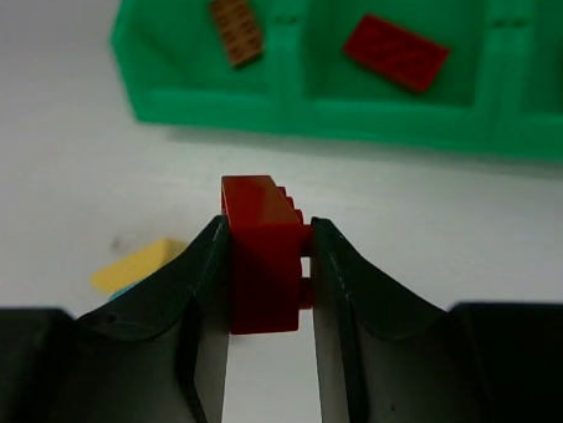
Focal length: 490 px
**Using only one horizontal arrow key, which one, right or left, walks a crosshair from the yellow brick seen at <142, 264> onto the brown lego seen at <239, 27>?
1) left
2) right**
2) right

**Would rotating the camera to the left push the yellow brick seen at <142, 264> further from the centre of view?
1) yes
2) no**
2) no

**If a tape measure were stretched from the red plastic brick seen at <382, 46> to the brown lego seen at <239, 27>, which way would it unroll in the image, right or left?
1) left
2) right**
1) left

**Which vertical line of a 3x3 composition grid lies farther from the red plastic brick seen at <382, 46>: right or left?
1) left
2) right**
1) left

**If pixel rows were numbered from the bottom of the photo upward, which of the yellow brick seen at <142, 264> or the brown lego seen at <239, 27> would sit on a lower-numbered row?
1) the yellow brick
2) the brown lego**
1) the yellow brick

